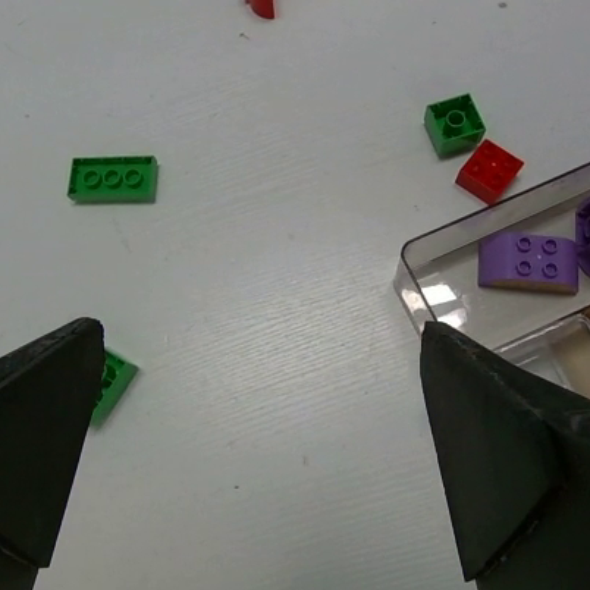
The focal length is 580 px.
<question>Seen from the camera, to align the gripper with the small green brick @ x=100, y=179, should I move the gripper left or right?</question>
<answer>left</answer>
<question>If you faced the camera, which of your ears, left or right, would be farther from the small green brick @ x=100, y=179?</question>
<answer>left</answer>
